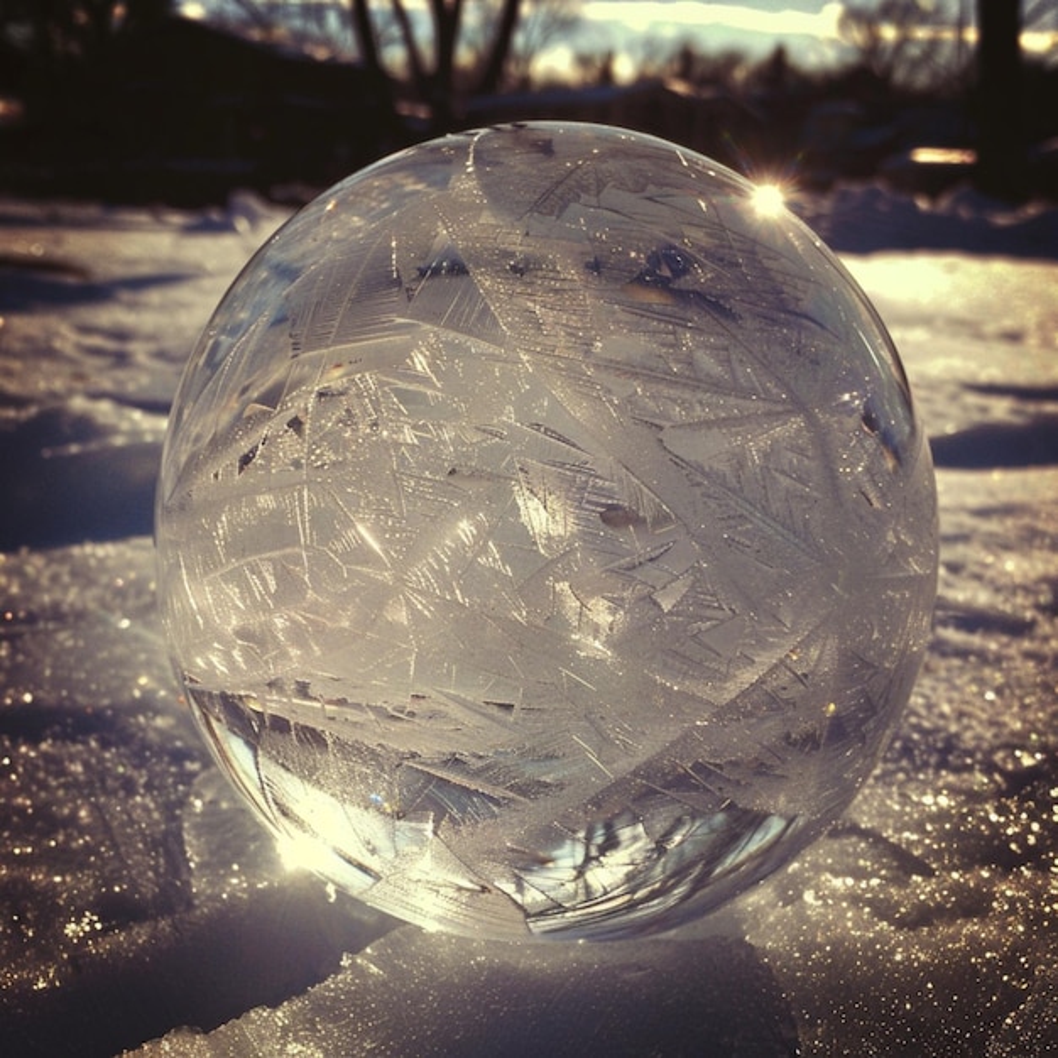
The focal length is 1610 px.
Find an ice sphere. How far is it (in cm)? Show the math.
Position in the image: (543, 536)
Endpoints: (529, 124), (563, 935)
Size in pixels = sqrt((563 - 529)^2 + (935 - 124)^2) = 812 px
Real size ≈ 15.0 cm
Distance = focal length * real size / size in pixels = 1610 * 15.0 / 812 = 29.7 cm
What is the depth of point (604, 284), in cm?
29.5
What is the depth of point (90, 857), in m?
0.359
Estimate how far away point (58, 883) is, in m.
0.351
